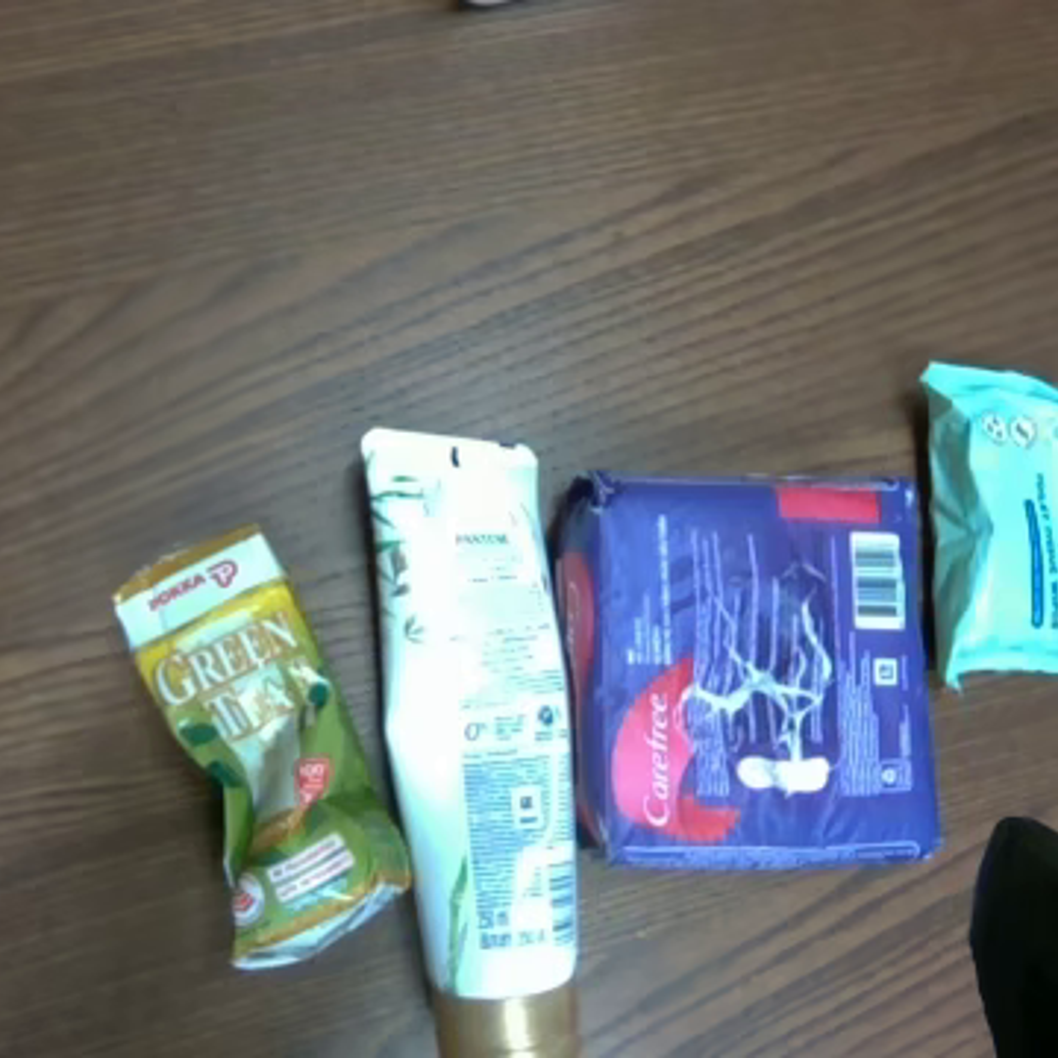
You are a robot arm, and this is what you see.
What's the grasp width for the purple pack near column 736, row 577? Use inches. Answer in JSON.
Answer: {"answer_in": 4.7}
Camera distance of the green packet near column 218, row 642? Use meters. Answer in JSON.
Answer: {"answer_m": 0.301}
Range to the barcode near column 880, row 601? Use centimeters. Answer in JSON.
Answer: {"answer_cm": 31.9}
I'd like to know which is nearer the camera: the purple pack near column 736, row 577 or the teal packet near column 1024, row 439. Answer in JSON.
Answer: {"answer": "purple pack"}
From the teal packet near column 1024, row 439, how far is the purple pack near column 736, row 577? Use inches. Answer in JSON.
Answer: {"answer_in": 5.9}
